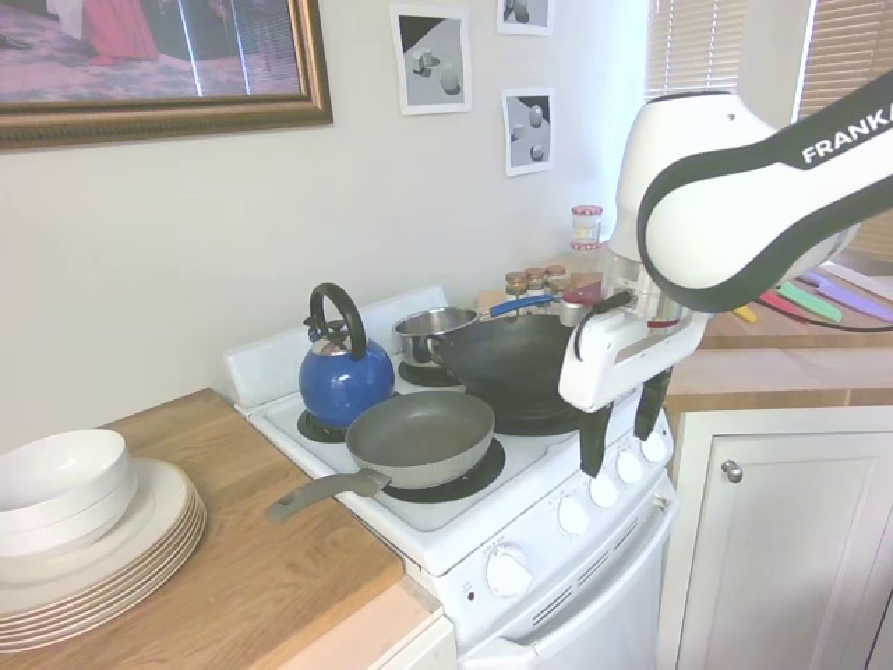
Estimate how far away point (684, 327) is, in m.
0.55
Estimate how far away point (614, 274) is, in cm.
48.6
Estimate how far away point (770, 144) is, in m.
0.31
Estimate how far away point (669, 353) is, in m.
0.54
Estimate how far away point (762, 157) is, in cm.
30.8
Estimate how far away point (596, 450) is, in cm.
54.5
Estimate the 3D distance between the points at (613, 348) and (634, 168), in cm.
14.9
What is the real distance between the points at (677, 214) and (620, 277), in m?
0.14
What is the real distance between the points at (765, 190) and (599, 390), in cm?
21.8
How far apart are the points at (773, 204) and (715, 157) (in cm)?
4.7
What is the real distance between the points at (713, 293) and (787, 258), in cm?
4.5
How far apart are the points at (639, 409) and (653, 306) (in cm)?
17.2
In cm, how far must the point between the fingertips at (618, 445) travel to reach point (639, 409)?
4.9
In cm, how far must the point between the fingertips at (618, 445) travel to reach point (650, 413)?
5.0
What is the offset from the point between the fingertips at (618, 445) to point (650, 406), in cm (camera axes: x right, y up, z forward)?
3.6, 4.1, 0.4
